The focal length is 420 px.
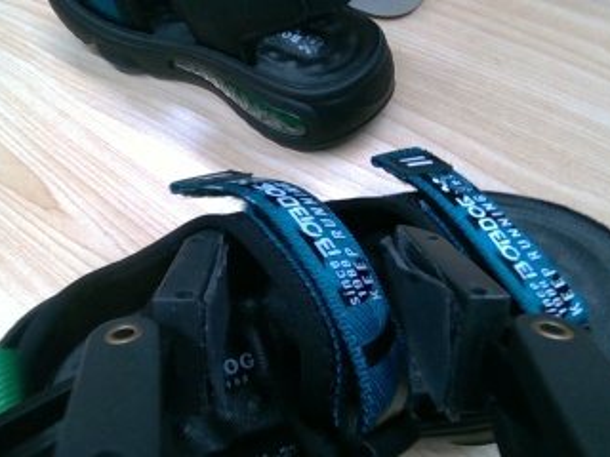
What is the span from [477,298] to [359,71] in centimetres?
13.2

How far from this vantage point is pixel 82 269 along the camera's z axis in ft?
0.539

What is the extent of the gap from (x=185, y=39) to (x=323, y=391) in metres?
0.172

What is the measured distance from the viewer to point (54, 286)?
0.161 metres

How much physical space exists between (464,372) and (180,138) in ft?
0.541

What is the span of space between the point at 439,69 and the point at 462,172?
6.5cm

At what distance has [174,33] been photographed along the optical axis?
0.194 meters

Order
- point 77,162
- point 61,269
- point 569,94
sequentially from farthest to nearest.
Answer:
point 569,94 > point 77,162 > point 61,269

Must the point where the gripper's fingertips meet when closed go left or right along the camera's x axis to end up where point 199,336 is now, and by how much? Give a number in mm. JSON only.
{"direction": "left", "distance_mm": 19}

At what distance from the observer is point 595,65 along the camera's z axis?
22.5 centimetres

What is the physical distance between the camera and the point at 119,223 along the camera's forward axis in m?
0.175

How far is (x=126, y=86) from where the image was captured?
21.0cm

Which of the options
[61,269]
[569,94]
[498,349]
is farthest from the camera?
[569,94]

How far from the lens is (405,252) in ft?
0.320

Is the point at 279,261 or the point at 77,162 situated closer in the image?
the point at 279,261

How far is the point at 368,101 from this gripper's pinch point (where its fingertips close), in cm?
9.9

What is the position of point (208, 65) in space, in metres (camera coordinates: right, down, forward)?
(-0.045, -0.075, 0.188)

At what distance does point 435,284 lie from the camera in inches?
3.18

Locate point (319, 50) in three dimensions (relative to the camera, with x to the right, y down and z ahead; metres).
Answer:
(0.006, -0.079, 0.183)

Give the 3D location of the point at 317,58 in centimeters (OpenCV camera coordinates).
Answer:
(0.5, -7.4, 18.1)

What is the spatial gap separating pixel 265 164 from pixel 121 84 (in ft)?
0.308

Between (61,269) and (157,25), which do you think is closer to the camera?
(61,269)

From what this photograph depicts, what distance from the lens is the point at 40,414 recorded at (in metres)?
0.057

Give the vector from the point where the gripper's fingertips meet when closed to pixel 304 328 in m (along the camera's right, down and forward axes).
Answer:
(-0.001, 0.012, -0.025)

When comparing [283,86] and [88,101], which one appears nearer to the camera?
[283,86]

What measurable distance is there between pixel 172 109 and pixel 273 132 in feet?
0.184

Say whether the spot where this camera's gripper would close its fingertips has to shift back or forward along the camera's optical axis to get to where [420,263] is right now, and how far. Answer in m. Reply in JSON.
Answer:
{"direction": "back", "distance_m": 0.022}
